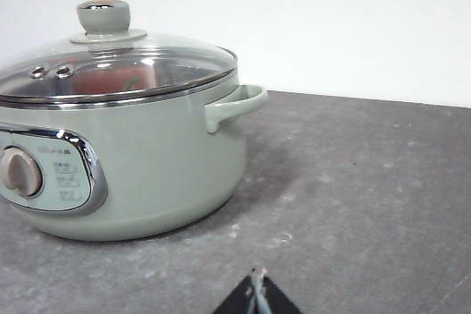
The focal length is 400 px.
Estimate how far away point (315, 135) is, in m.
0.602
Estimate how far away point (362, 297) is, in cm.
30.8
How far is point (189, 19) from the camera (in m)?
0.813
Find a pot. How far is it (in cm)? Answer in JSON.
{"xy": [113, 138], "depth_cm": 31.6}
